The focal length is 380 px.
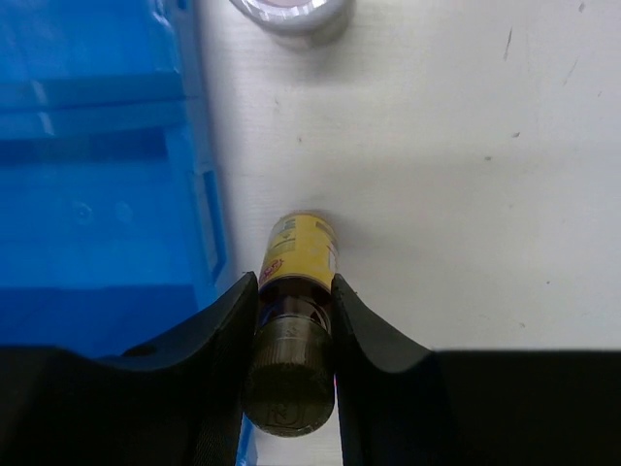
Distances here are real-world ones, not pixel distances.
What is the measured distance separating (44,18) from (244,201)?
168mm

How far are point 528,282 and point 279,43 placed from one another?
24.6 cm

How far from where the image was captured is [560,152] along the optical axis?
251 millimetres

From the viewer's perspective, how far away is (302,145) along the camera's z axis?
259 mm

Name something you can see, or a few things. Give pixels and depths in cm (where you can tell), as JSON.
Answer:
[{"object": "blue bin", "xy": [97, 175], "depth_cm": 27.2}, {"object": "slim brown yellow-labelled bottle", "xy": [299, 257], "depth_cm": 16.7}, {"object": "squat jar", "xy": [291, 10]}]

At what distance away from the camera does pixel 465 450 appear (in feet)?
0.095

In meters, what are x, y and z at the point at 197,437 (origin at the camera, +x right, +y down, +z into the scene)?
(-0.020, 0.035, 0.066)

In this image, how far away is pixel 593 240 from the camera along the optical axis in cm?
27.1

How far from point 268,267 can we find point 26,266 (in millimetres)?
252

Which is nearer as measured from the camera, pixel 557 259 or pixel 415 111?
pixel 415 111

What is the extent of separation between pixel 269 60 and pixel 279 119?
0.037m

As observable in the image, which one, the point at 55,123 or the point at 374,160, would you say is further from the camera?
the point at 374,160

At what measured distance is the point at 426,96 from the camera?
0.797 ft

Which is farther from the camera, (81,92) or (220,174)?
(220,174)

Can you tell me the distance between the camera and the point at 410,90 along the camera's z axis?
24.2cm

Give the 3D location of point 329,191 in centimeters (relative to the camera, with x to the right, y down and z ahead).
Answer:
(1.3, -3.3, 27.0)

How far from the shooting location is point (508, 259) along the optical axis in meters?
0.280

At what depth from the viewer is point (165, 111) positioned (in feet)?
0.627
